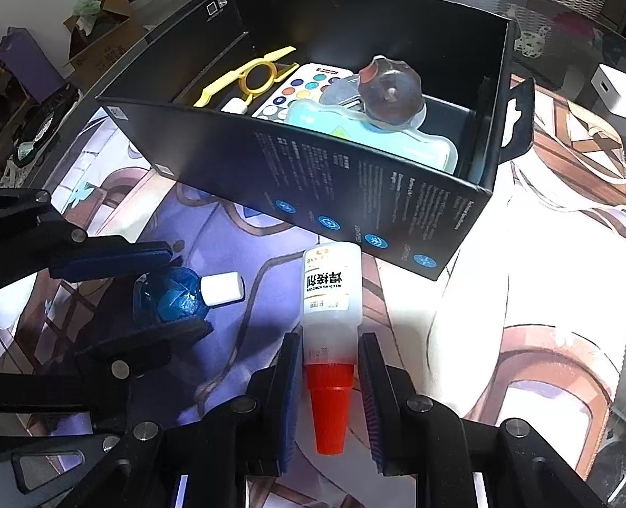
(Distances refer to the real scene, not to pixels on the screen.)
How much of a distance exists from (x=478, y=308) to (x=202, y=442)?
0.12 meters

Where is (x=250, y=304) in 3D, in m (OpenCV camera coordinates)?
(-0.029, 0.023, 0.147)

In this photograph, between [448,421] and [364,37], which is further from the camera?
[364,37]

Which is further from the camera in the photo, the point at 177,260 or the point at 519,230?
the point at 177,260

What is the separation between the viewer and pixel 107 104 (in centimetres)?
12.0

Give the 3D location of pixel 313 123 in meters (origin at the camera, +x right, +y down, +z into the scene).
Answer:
(0.000, -0.058, 0.135)

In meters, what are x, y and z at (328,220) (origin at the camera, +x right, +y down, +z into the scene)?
(0.006, -0.014, 0.132)

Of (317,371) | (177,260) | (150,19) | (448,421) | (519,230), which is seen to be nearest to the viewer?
(448,421)

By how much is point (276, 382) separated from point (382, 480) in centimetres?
7.2

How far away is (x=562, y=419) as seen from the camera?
102mm

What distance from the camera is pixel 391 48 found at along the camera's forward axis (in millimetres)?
157

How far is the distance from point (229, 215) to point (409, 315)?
0.339 ft

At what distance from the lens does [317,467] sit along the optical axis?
11.5 centimetres

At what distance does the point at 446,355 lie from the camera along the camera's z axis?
0.12 m

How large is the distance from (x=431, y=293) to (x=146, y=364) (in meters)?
0.12

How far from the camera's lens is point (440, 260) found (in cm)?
11.6

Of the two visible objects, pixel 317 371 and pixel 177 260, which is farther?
pixel 177 260

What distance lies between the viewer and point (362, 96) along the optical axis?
11.8cm

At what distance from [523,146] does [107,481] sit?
6.07 inches

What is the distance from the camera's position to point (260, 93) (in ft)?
0.64

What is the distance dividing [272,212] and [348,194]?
0.191ft

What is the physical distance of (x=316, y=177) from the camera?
106mm

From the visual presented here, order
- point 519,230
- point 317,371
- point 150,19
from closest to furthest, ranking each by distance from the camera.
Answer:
point 317,371 → point 519,230 → point 150,19
